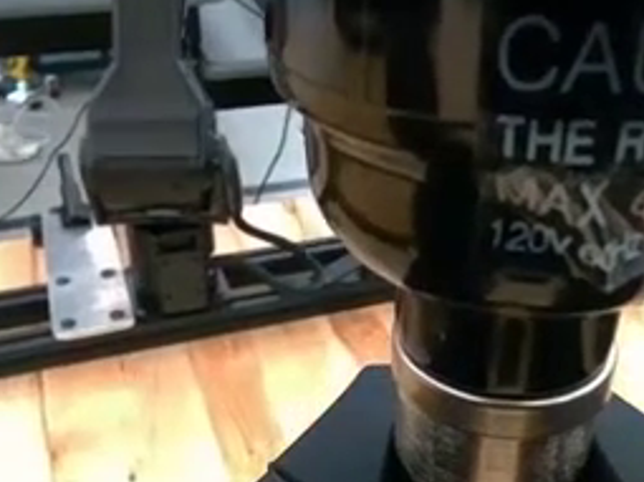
Compute the norm of the vector from the point at (x=448, y=157) to the black socket @ (x=589, y=97). 1.1 cm
Distance of the point at (x=112, y=344) from the lens? 42.0 cm
Could you check if the point at (x=460, y=256) is closer to the camera than 10 cm? Yes or no? yes
What depth would a depth sensor at the camera report for the point at (x=448, y=157)? 5.9 cm
Where along the depth axis is the black socket @ (x=589, y=97), counting from the camera? 5.3 cm
Tell me how far into the scene the point at (x=125, y=11) sits, measured from the camera. 36.7 cm
Please report the distance between the lens and the point at (x=337, y=314). 45.6 cm
